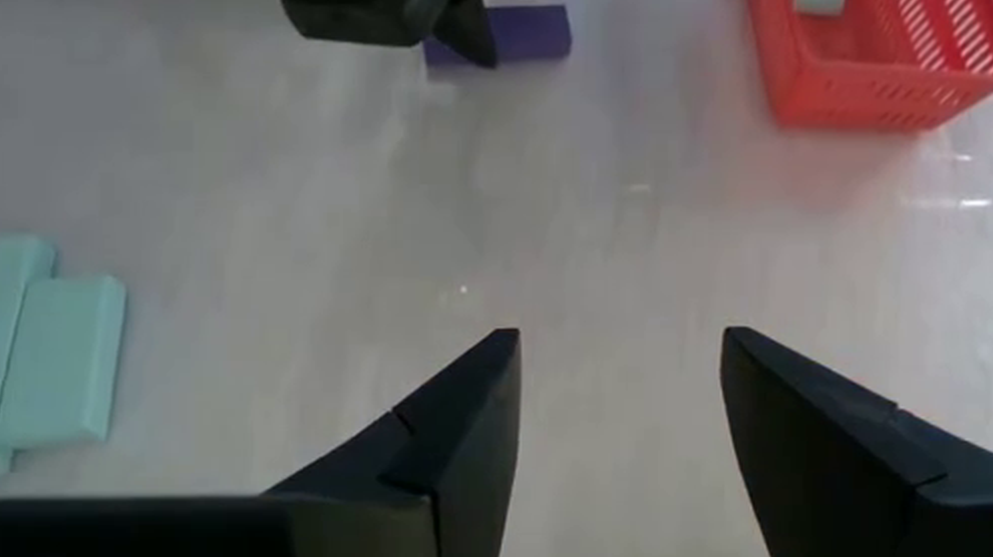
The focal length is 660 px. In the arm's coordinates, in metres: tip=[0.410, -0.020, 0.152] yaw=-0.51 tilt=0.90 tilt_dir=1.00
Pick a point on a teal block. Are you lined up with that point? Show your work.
Teal block: at (61, 383)
Going straight down, the gripper lands at: (569, 511)
Offset right in the picture ≈ -0.181 m
Offset up in the picture ≈ 0.035 m
Picture right, in the arm's axes = (cos(yaw), sin(yaw)) = (cos(-0.51), sin(-0.51)) = (0.873, -0.488)
Picture up, in the arm's axes = (-sin(yaw), cos(yaw)) = (0.488, 0.873)
Move = offset right × picture right + offset up × picture up = -0.181 × (0.873, -0.488) + 0.035 × (0.488, 0.873) = (-0.141, 0.119) m
New position = tip + move = (0.410, -0.020) + (-0.141, 0.119) = (0.269, 0.099) m
Distance to move = √((-0.141)² + 0.119²) = 0.185 m
Lined up (within 0.02 m)? 0.185 ≥ 0.02, so no
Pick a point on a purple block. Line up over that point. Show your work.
Purple block: at (528, 27)
Going straight down, the gripper lands at: (569, 511)
Offset right in the picture ≈ -0.025 m
Offset up in the picture ≈ 0.229 m
Picture right, in the arm's axes = (cos(yaw), sin(yaw)) = (cos(-0.51), sin(-0.51)) = (0.873, -0.488)
Picture up, in the arm's axes = (-sin(yaw), cos(yaw)) = (0.488, 0.873)
Move = offset right × picture right + offset up × picture up = -0.025 × (0.873, -0.488) + 0.229 × (0.488, 0.873) = (0.090, 0.212) m
New position = tip + move = (0.410, -0.020) + (0.090, 0.212) = (0.500, 0.192) m
Distance to move = √(0.090² + 0.212²) = 0.230 m
Lined up already (within 0.02 m)? 0.230 ≥ 0.02, so no
